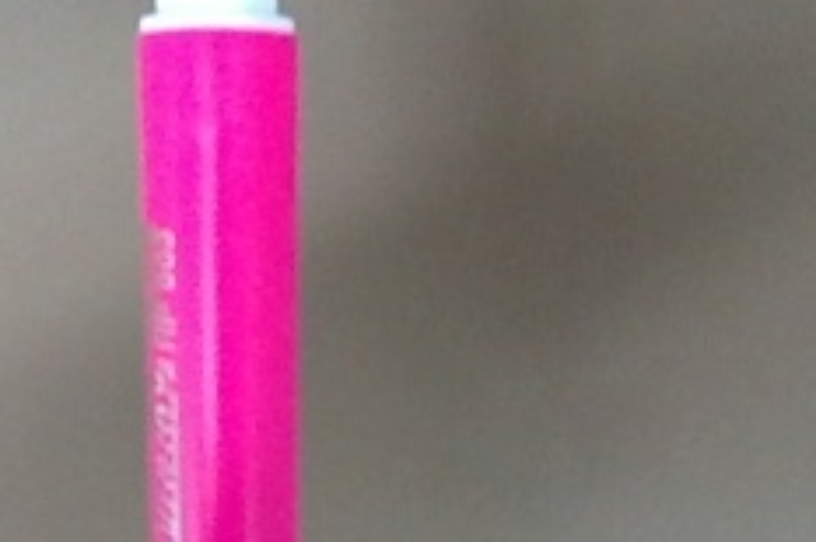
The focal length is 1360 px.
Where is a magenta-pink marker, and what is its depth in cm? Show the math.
Position in the image: (218, 54)
Edge pixels: (148, 438), (295, 438)
Span in the image = 295 - 148 = 147 px
Real span ≈ 1.5 cm
Depth = focal length × real span / span in the image = 1360 × 1.5 / 147 = 13.9 cm
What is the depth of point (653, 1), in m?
0.251
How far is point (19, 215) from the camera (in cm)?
27.5
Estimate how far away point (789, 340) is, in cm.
28.5
